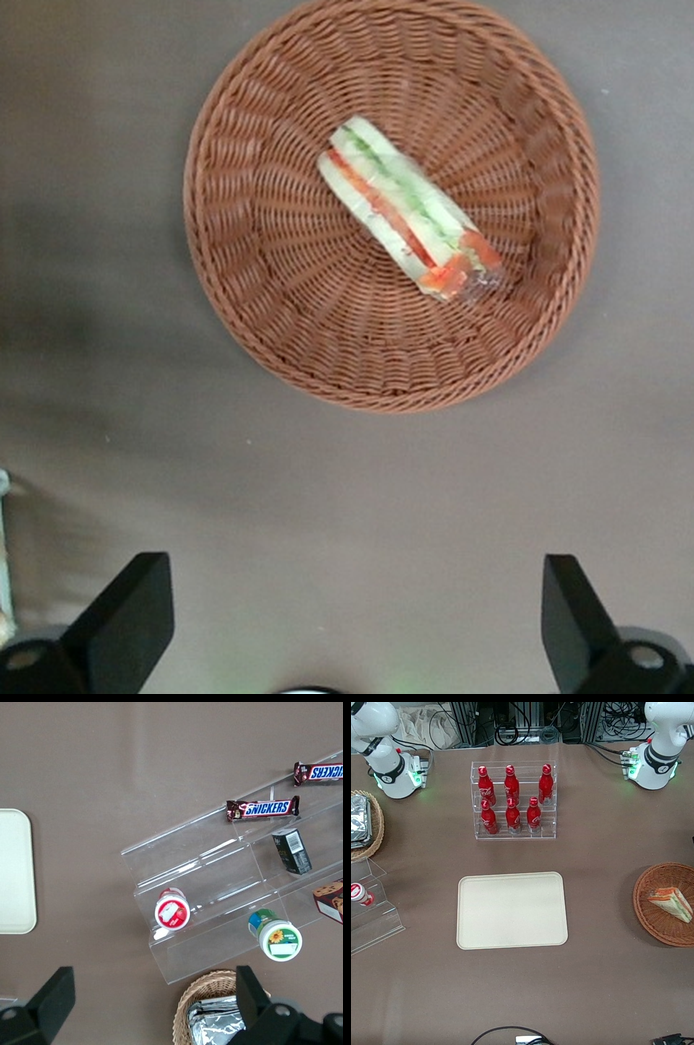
How far into the scene is pixel (102, 519), counting from the camera? I need it in metres. Round it. Just the number.

0.64

How far into the scene is the sandwich at (408, 231), counting from the camera? I need it in metres. Round it. Just the number.

0.39

How far into the scene is pixel (247, 578), counting from the camera? I need it in metres. Round it. Just the number.

0.63

